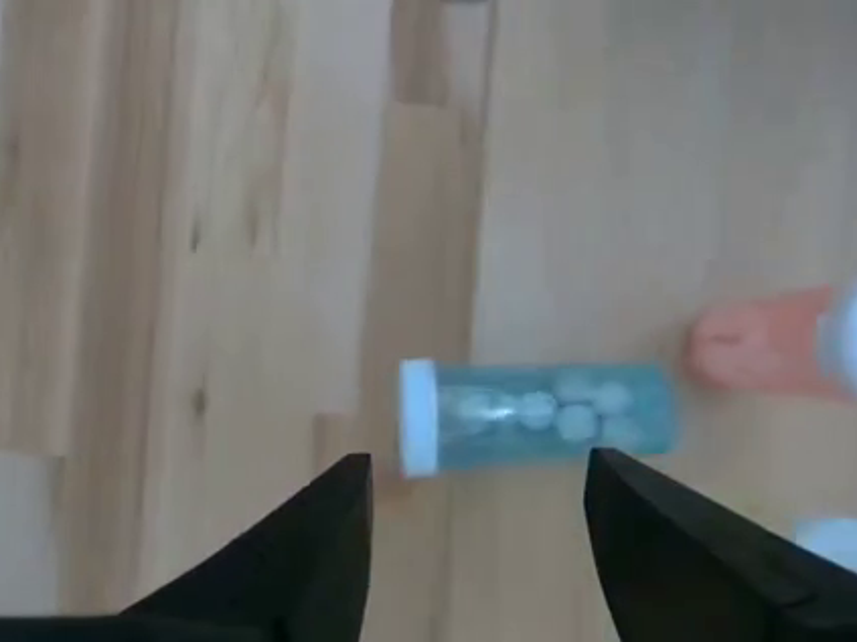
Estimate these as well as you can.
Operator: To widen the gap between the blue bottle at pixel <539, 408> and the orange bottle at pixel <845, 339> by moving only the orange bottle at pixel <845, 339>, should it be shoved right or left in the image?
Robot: right
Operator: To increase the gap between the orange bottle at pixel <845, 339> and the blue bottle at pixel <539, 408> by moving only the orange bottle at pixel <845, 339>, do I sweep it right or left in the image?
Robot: right
